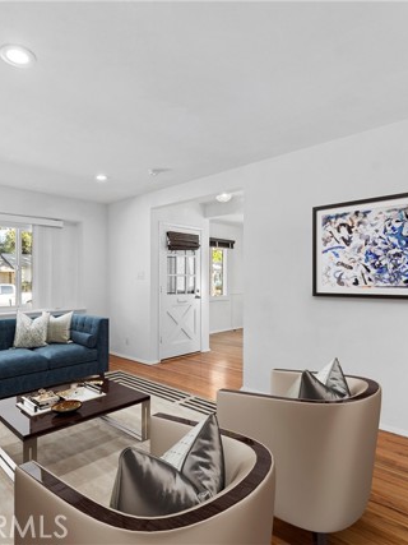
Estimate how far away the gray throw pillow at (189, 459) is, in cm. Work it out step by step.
Endpoints: (163, 460), (215, 413)
Real size ≈ 20.2 cm
Size in pixels = √((215 - 163)² + (460 - 413)²) = 70 px
Focal length ≈ 360 px
Distance from the camera = focal length × real size / size in pixels = 360 × 20.2 / 70 = 103.9 cm
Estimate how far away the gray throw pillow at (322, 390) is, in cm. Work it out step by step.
Endpoints: (298, 388), (347, 394)
Real size ≈ 23.6 cm
Size in pixels = √((347 - 298)² + (394 - 388)²) = 49 px
Distance from the camera = focal length × real size / size in pixels = 360 × 23.6 / 49 = 173.4 cm
